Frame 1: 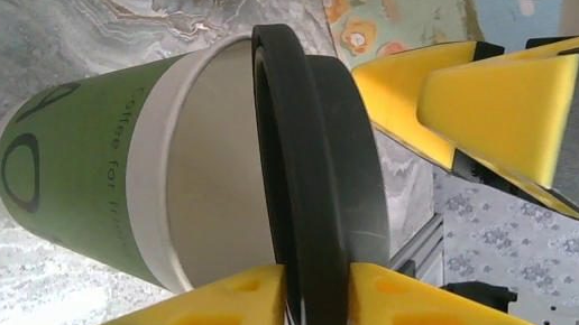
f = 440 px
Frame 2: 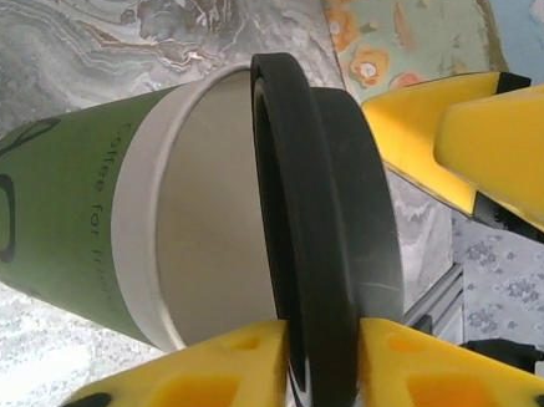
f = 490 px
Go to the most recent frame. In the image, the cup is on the left.
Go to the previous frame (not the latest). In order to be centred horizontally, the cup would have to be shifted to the right.
